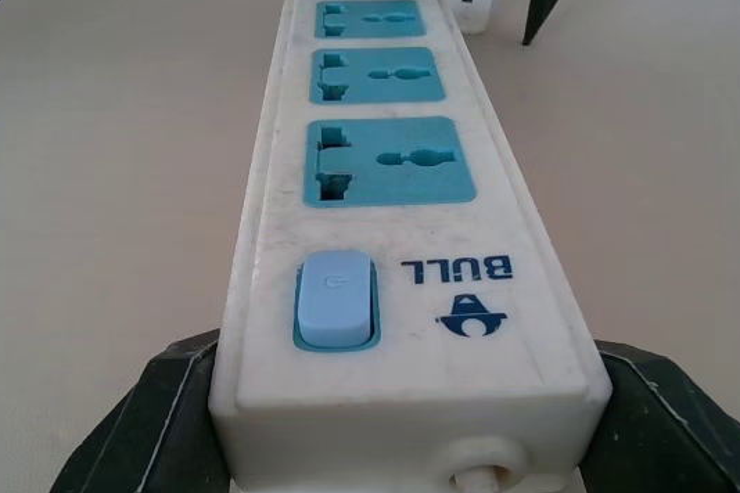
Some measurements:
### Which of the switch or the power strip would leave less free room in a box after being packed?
The power strip.

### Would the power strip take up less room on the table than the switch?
No.

